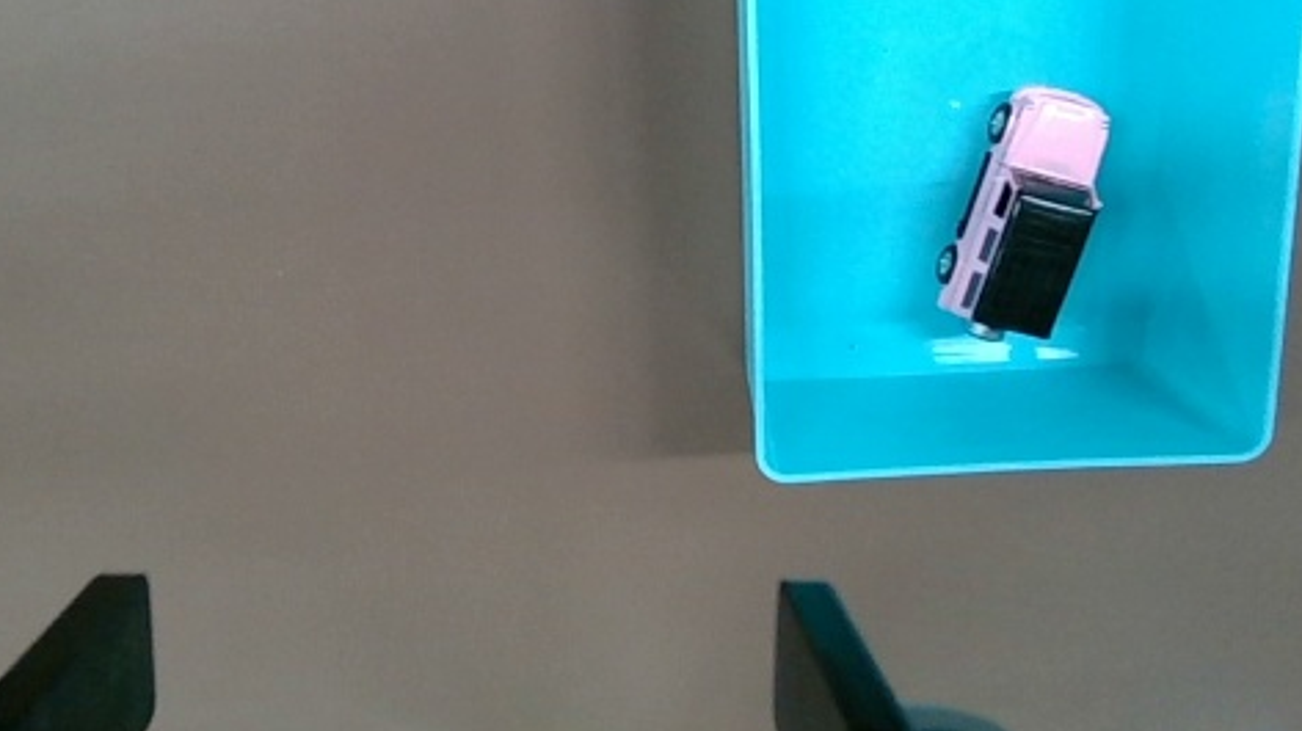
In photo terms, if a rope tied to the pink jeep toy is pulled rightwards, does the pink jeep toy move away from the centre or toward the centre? Away from the centre.
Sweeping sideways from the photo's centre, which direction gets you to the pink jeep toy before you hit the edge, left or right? Right.
